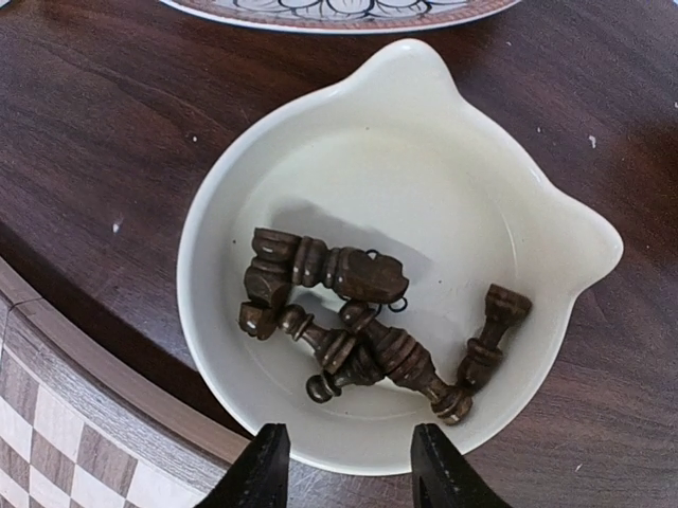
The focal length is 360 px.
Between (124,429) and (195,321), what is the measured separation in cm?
7.0

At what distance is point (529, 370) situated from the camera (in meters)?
0.107

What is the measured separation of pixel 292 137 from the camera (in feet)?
0.368

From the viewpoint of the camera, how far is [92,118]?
137 millimetres

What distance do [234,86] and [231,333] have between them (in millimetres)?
101

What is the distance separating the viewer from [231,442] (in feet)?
0.432

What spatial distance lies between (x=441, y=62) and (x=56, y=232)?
181 millimetres

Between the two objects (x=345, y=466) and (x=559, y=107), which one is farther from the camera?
(x=559, y=107)

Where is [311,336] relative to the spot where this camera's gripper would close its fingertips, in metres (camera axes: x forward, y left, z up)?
(0.030, 0.013, 0.025)

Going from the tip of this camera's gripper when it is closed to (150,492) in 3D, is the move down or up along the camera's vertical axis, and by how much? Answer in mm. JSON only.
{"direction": "down", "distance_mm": 52}

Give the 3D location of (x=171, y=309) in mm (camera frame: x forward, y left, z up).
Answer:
(140, 74, -25)

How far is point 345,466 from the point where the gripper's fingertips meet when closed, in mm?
21

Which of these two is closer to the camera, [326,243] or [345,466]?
[345,466]

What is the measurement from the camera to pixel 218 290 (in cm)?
11.8

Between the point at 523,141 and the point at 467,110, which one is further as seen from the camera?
the point at 523,141

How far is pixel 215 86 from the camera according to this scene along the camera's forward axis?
0.138 m

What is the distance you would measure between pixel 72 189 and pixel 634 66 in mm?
306

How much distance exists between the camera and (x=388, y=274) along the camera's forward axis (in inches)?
4.69

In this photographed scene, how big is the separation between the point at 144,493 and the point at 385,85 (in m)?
0.186

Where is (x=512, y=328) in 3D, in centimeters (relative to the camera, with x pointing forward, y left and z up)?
(12.3, -6.3, -2.9)

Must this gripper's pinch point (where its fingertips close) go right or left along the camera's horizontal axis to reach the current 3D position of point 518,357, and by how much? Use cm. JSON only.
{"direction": "right", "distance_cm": 6.1}

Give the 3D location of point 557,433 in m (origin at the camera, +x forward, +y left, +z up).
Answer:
(0.144, -0.108, -0.093)

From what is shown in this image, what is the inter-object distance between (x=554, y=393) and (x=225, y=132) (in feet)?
0.627

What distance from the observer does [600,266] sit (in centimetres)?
8.4

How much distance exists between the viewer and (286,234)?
119mm
